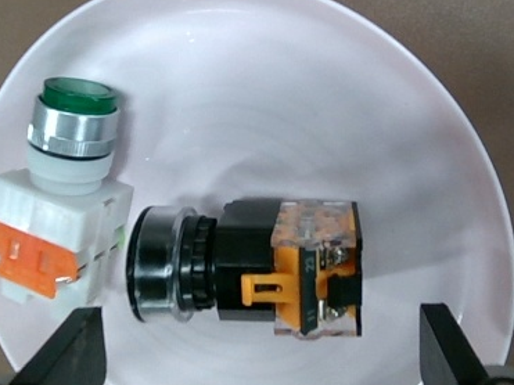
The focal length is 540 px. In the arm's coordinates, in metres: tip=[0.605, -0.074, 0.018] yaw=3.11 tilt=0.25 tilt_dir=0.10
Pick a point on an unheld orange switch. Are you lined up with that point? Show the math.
Unheld orange switch: pixel (245, 266)
Going straight down, the gripper lands at: (261, 314)
Offset right in the picture: about -0.001 m
Offset up in the picture: about 0.020 m
Picture right, in the arm's axes = (cos(yaw), sin(yaw)) = (cos(3.11), sin(3.11)) = (-1.000, 0.032)
Picture up, in the arm's axes = (-sin(yaw), cos(yaw)) = (-0.032, -1.000)
Move = offset right * picture right + offset up * picture up = -0.001 * (-1.000, 0.032) + 0.020 * (-0.032, -1.000) = (0.000, -0.020) m
New position = tip + move = (0.605, -0.074) + (0.000, -0.020) = (0.605, -0.094) m
Length of the move = sqrt(0.000^2 + (-0.020)^2) = 0.02000 m
Lined up (within 0.02 m)? 0.02000 >= 0.02, so no
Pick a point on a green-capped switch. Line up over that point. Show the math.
Green-capped switch: pixel (60, 189)
Going straight down, the gripper lands at: (261, 314)
Offset right in the picture: about -0.067 m
Offset up in the picture: about 0.036 m
Picture right, in the arm's axes = (cos(yaw), sin(yaw)) = (cos(3.11), sin(3.11)) = (-1.000, 0.032)
Picture up, in the arm's axes = (-sin(yaw), cos(yaw)) = (-0.032, -1.000)
Move = offset right * picture right + offset up * picture up = -0.067 * (-1.000, 0.032) + 0.036 * (-0.032, -1.000) = (0.066, -0.038) m
New position = tip + move = (0.605, -0.074) + (0.066, -0.038) = (0.671, -0.112) m
Length of the move = sqrt(0.066^2 + (-0.038)^2) = 0.076 m
Lined up before moving (within 0.02 m)? 0.076 >= 0.02, so no
